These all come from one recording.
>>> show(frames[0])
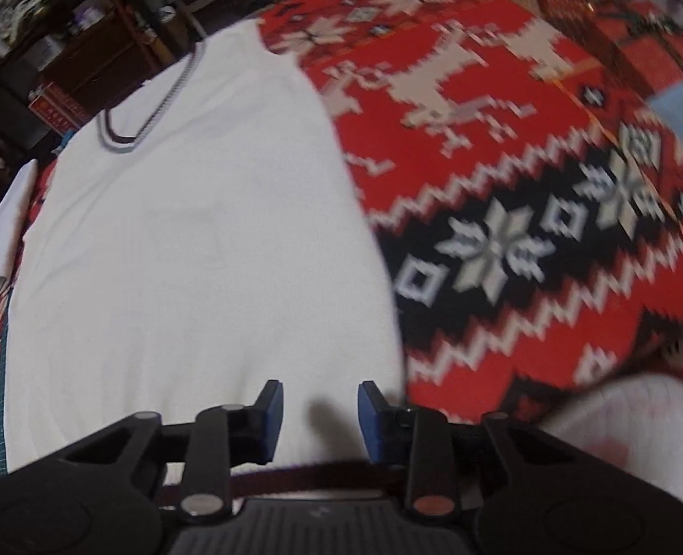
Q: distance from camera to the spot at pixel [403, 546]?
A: Depth: 4.5 centimeters.
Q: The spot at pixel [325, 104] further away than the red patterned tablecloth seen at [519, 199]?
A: yep
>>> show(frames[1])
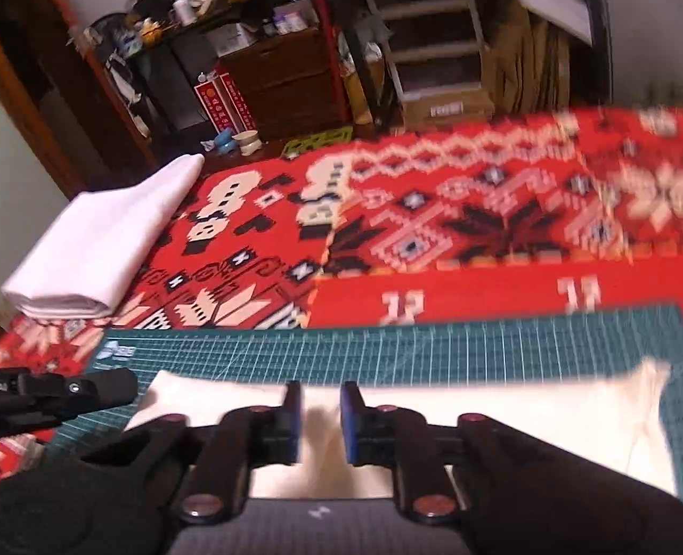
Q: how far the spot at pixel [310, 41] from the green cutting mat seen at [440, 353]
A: My estimate is 153.2 centimeters.
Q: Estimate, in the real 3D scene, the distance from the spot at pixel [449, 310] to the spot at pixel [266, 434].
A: Roughly 16.5 centimeters in a straight line.
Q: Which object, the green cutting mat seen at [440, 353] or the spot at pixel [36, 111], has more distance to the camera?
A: My answer is the spot at pixel [36, 111].
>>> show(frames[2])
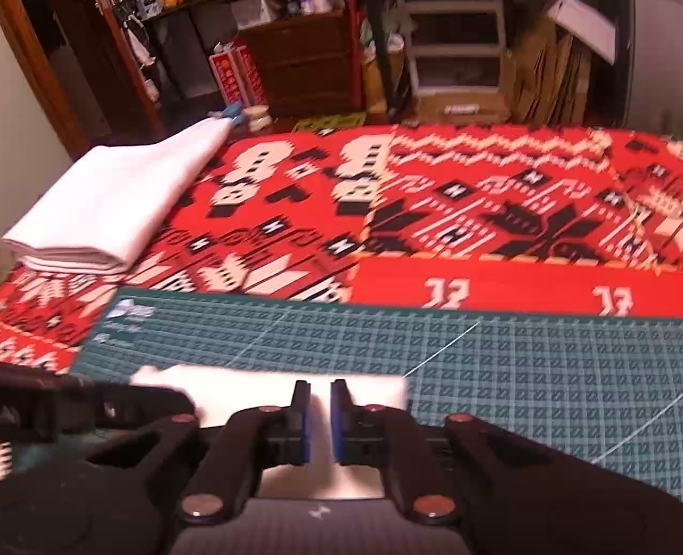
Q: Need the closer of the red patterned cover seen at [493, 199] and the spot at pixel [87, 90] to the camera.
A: I'd say the red patterned cover seen at [493, 199].
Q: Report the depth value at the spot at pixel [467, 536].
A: 4.6 centimeters.
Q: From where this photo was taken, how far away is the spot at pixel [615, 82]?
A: I'd estimate 107.5 centimeters.
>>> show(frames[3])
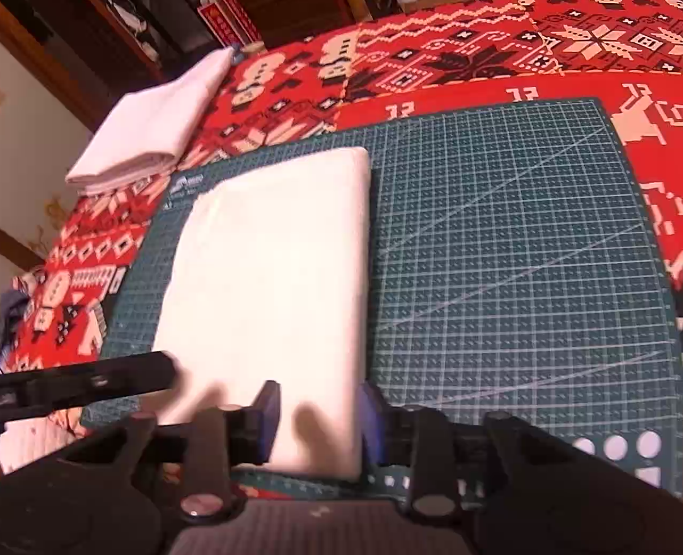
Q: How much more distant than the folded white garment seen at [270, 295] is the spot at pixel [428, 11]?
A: Just about 20.5 centimeters.
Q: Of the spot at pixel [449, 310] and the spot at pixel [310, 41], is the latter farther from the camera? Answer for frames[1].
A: yep
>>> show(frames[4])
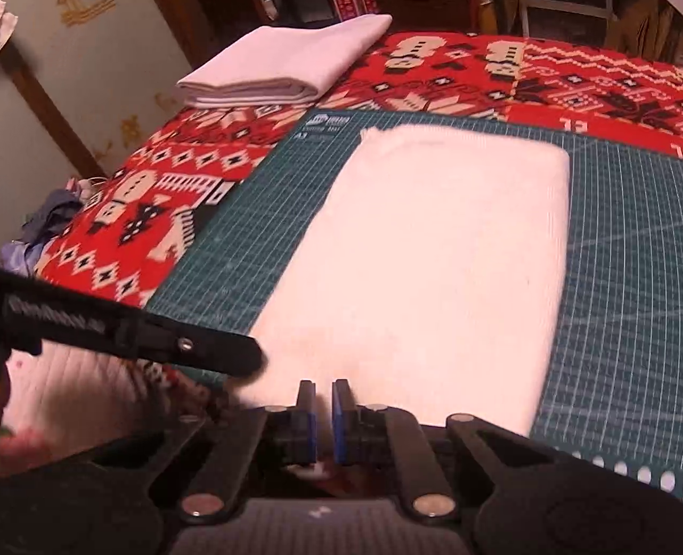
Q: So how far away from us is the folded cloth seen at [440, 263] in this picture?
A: Depth: 18.5 centimeters.
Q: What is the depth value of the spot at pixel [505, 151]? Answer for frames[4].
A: 22.4 centimeters or so.
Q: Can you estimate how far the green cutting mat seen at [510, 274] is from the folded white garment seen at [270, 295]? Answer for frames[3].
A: Around 14.0 centimeters.
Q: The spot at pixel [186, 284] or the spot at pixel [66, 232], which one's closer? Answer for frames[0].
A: Should be the spot at pixel [186, 284].
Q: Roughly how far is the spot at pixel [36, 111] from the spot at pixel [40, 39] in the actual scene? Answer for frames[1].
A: 118.4 centimeters or so.
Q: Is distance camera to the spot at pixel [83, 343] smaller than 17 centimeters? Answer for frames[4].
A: yep
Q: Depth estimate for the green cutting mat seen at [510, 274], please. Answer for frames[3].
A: Estimated at 21.6 centimeters.
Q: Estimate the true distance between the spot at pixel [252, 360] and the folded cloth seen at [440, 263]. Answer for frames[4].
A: roughly 9.8 centimeters
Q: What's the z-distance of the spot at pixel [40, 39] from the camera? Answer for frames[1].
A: Approximately 165.3 centimeters.
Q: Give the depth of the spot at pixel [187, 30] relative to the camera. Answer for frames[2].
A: Depth: 184.5 centimeters.
